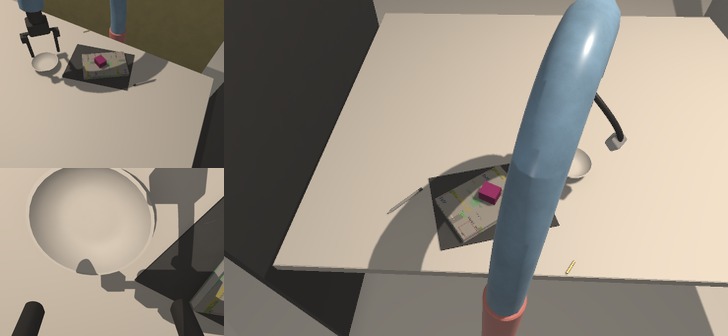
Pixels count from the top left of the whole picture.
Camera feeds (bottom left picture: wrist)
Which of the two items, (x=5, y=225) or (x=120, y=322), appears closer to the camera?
(x=5, y=225)

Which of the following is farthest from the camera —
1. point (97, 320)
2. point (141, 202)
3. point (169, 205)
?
point (97, 320)

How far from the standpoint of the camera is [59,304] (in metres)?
0.269

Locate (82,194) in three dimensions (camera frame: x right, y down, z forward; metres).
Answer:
(-0.027, -0.054, 0.165)

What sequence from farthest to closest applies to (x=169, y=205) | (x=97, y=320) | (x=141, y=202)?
(x=97, y=320), (x=169, y=205), (x=141, y=202)

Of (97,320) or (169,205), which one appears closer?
(169,205)

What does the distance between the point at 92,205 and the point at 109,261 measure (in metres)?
0.063

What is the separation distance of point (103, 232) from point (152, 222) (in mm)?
56

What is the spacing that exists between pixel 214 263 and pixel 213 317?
122 mm

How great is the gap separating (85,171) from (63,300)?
0.629ft

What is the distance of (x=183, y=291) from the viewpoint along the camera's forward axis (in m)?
0.248

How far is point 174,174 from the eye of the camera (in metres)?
0.158

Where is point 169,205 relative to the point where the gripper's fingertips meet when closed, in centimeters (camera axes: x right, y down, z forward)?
(6.0, -8.6, 5.2)

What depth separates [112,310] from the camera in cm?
27.8

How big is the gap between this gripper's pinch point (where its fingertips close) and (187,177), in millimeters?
134

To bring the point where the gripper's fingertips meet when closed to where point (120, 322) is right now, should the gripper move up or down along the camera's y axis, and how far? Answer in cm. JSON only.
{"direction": "down", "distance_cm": 8.0}

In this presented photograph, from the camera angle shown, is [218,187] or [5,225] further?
[5,225]

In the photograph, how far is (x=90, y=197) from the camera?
0.547 ft

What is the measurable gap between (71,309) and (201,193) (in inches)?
9.27

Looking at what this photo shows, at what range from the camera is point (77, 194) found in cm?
16.5

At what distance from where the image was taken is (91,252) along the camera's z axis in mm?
200

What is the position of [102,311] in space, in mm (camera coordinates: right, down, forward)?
(-15, 95, 280)

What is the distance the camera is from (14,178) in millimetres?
160

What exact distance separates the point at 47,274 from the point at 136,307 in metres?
0.143

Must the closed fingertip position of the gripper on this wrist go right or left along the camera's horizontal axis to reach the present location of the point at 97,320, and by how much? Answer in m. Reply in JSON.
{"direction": "left", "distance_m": 0.022}

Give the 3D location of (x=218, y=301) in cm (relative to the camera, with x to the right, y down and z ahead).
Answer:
(14.5, 6.8, 23.8)

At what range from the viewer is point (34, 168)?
15.5 centimetres
